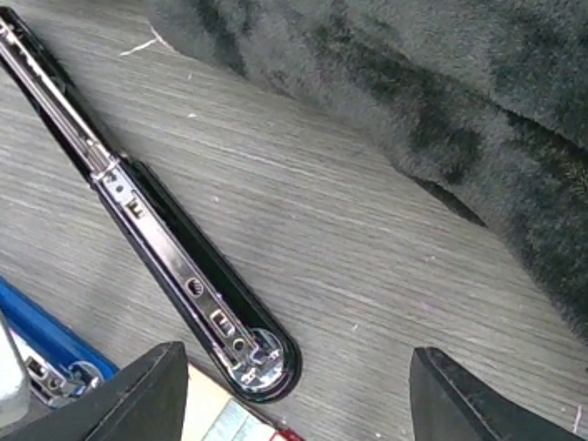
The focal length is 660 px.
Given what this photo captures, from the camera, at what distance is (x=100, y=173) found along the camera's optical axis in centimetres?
34.6

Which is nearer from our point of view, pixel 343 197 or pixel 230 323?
pixel 230 323

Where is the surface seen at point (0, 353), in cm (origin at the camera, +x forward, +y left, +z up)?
(22.4, 10.1, -4.6)

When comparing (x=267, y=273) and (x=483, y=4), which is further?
(x=267, y=273)

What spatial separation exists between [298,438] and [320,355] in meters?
0.040

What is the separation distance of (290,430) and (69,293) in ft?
0.478

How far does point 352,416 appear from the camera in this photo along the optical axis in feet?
0.969

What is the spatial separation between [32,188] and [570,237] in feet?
1.014

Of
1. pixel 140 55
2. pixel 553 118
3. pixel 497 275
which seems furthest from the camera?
pixel 140 55

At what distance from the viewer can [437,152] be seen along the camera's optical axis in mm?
207

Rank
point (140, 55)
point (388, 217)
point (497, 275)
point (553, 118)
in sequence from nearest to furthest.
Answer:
point (553, 118) → point (497, 275) → point (388, 217) → point (140, 55)

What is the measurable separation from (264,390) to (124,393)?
0.201 metres

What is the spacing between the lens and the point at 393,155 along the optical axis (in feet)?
0.727

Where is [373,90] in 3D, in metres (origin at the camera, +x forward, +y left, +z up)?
(0.217, -0.026, 0.042)

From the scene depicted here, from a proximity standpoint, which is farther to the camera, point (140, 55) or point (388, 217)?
point (140, 55)

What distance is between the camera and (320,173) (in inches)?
13.42

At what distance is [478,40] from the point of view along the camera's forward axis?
0.184 metres

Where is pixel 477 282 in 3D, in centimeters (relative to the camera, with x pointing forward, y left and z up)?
(30.1, -8.5, -2.9)

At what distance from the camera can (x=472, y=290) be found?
0.986 feet

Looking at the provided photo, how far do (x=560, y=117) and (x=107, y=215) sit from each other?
0.859ft

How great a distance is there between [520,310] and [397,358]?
0.197 feet

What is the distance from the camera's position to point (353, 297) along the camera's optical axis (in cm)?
31.4

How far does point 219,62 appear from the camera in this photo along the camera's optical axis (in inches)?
10.62
